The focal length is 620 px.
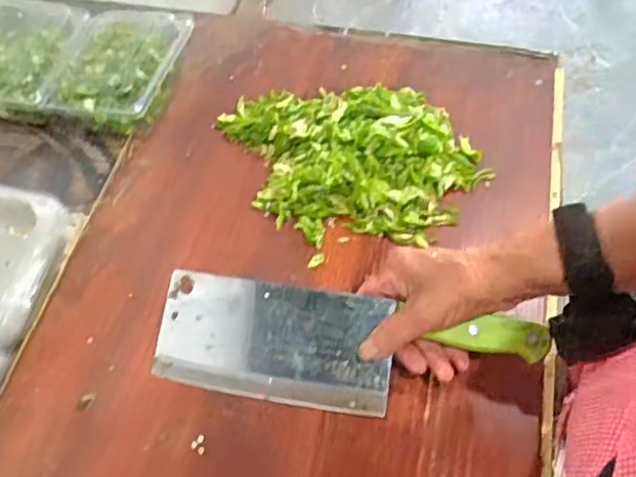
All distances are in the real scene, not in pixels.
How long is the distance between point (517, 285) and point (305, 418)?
0.18 meters

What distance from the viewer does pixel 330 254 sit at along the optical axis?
0.53 meters

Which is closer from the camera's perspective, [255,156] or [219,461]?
[219,461]

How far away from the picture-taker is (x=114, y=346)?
1.580 ft

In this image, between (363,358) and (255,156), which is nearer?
(363,358)

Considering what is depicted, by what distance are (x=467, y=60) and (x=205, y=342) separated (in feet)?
1.33

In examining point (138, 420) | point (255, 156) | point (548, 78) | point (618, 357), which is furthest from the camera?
point (548, 78)

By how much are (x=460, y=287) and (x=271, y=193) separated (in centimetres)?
20.4

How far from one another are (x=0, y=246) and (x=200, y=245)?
0.16m

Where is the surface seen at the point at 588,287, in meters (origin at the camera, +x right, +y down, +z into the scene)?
(0.184, 0.033, 0.420)

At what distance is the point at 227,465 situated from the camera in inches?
17.18

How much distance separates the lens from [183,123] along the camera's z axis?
0.61 meters

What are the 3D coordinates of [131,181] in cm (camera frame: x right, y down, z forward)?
(-17.0, -5.2, 56.1)

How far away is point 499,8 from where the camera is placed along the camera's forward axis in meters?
2.08

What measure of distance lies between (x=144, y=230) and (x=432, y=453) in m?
0.30

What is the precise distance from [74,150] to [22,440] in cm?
28.2

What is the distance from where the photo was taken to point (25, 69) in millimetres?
603

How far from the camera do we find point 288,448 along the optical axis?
0.44 metres

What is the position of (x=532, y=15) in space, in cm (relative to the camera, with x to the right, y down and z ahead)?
(71.1, -74.0, 204.5)

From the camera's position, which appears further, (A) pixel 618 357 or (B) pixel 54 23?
(B) pixel 54 23

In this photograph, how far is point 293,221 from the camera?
54.3 cm

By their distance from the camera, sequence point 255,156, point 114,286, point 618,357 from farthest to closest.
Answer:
point 255,156 > point 114,286 > point 618,357

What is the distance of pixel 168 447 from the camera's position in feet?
1.45
